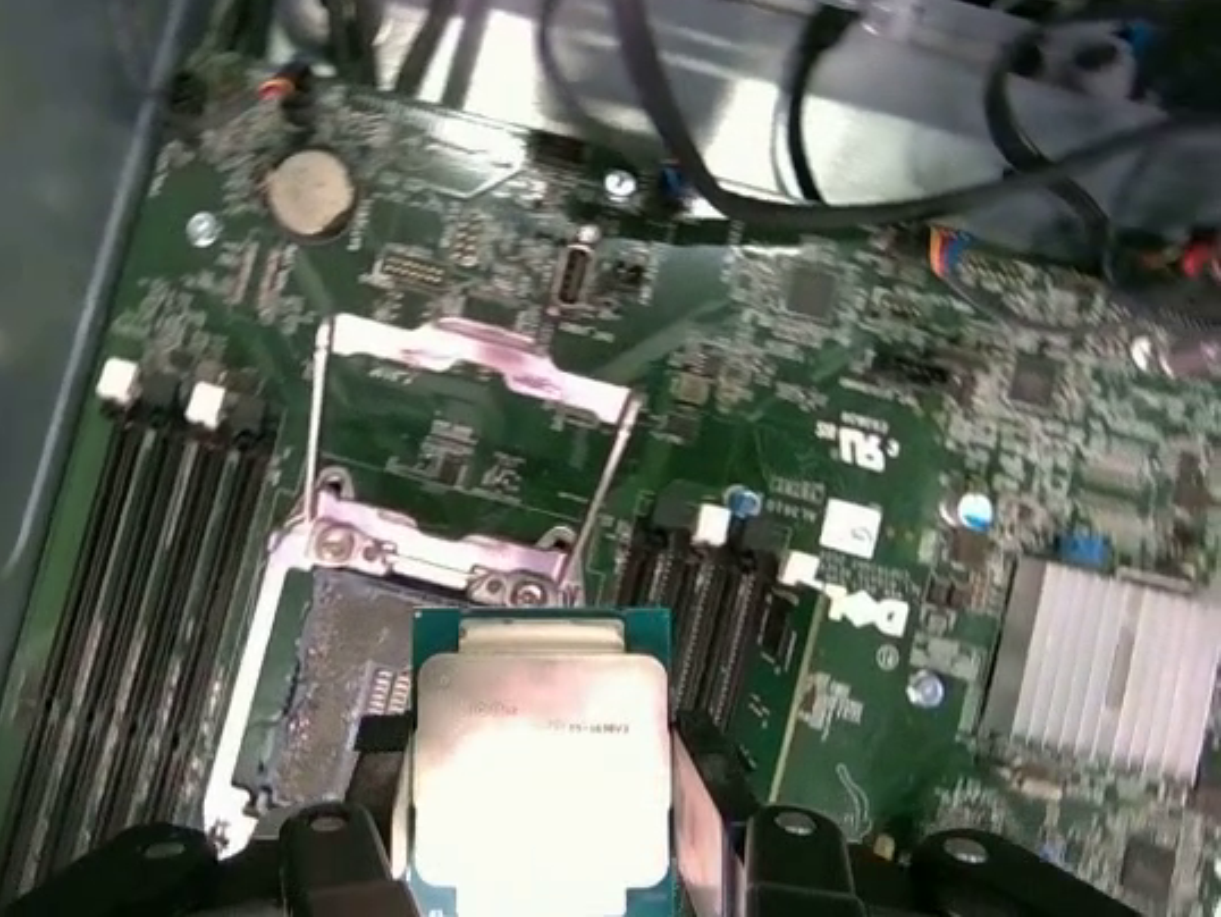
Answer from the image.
To get to the coin battery, must the silver heatsink move right or left in the picture?
A. right
B. left

B

which way does the silver heatsink need to move to get to the cpu cover located at [477, 350]? left or right?
A. right
B. left

B

Compared with the silver heatsink, is the coin battery down or up in the picture?
A. down
B. up

B

If the robot picked up the silver heatsink and carried it over to the cpu cover located at [477, 350], would it move up or down in the image?
A. up
B. down

A

